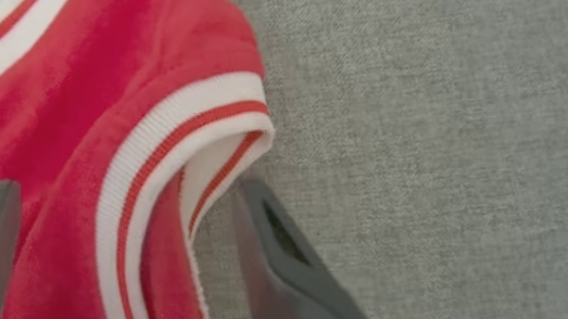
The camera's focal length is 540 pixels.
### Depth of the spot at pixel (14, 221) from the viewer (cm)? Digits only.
9.4

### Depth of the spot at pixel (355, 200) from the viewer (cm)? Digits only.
14.8

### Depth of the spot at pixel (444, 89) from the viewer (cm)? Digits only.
16.0

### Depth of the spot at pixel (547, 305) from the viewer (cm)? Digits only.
15.1

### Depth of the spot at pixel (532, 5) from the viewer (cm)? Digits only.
17.1

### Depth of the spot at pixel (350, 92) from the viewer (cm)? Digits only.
15.5

